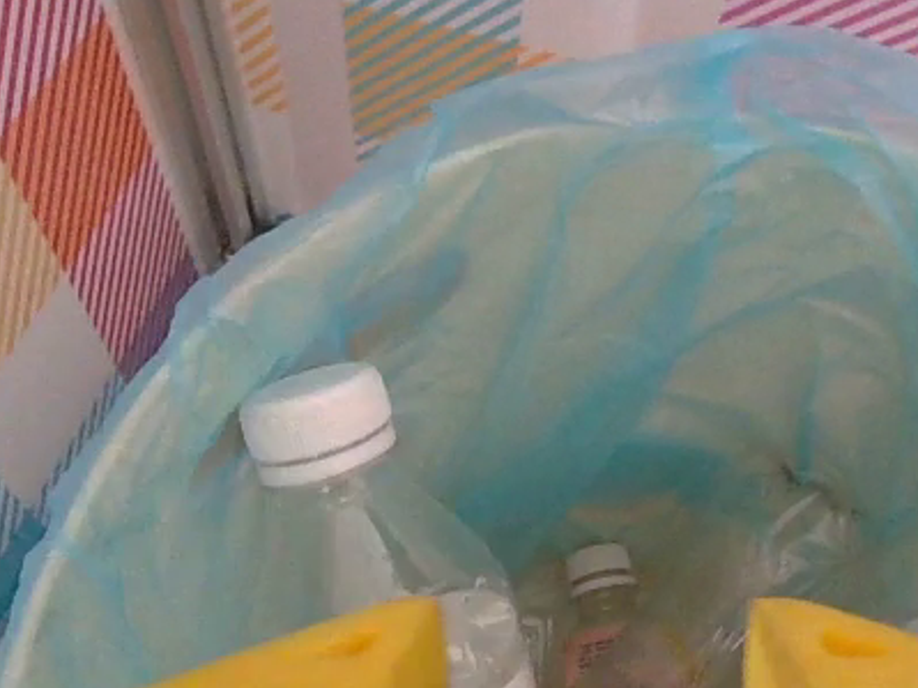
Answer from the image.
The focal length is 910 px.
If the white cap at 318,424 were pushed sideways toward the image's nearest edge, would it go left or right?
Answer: Left
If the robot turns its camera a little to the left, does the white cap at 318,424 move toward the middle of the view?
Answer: Yes
